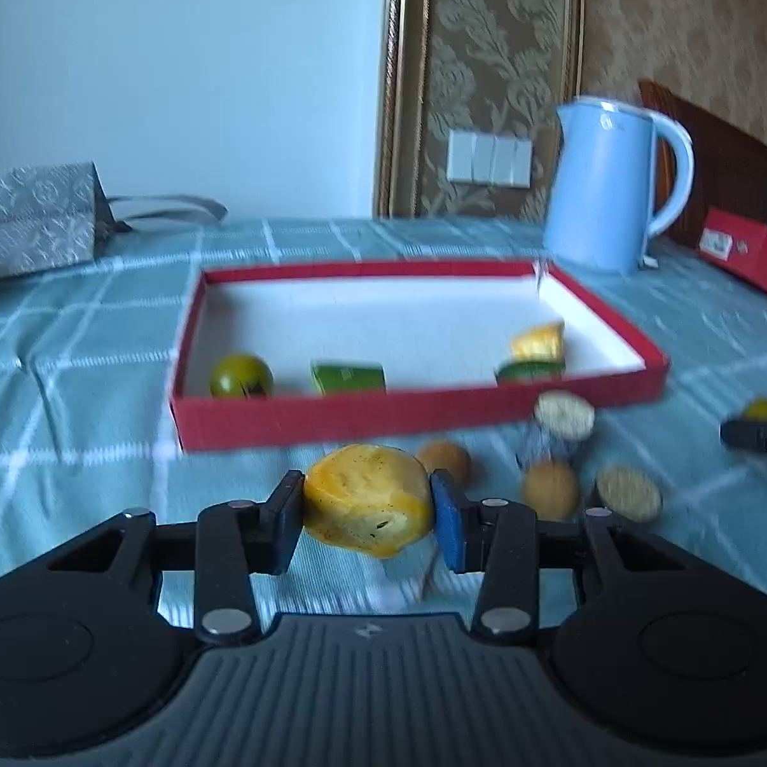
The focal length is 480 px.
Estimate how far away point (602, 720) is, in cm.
3.9
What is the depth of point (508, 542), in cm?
8.2
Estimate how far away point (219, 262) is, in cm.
48.1
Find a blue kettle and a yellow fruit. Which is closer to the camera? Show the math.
Blue kettle: pixel (600, 217), depth ≈ 55.1 cm
Yellow fruit: pixel (367, 495), depth ≈ 12.4 cm
Compare the depths: 12.4 < 55.1
Closer to the camera: yellow fruit
